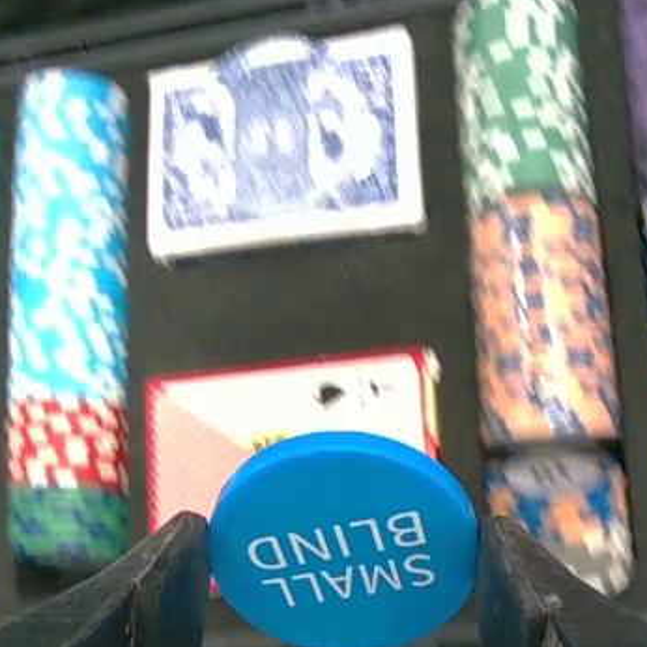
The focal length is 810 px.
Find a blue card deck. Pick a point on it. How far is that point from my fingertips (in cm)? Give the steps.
Where the fingertips would meet: at (343, 532), depth ≈ 14.9 cm
Blue card deck: at (283, 120), depth ≈ 26.0 cm
Forward = object depth − fingertip depth = 26.0 − 14.9 = 11.1 cm
Right of the fingertips ≈ -2.5 cm
Down from the fingertips ≈ -11.9 cm
Total distance = √(forward² + right² + down²) = √(11.1² + (-2.5)² + (-11.9)²) = 16.5 cm
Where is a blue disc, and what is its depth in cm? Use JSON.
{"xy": [343, 530], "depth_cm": 14.1}
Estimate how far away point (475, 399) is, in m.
0.241
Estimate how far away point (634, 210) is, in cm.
23.8
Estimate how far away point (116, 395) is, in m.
0.261
